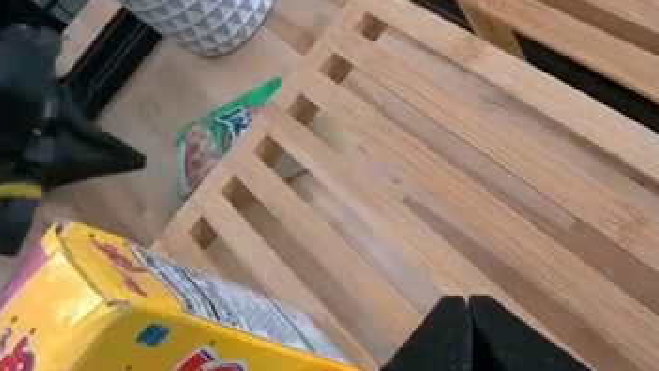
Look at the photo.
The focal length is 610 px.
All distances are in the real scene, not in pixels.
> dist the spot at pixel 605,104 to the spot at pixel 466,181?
2.6 inches
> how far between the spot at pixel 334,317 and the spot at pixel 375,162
2.9 inches
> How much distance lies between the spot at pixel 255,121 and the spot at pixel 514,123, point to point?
5.6 inches
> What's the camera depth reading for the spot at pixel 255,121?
13.1 inches
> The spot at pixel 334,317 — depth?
10.3 inches
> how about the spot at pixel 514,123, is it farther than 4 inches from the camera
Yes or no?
Yes
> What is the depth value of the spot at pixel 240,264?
12.0 inches
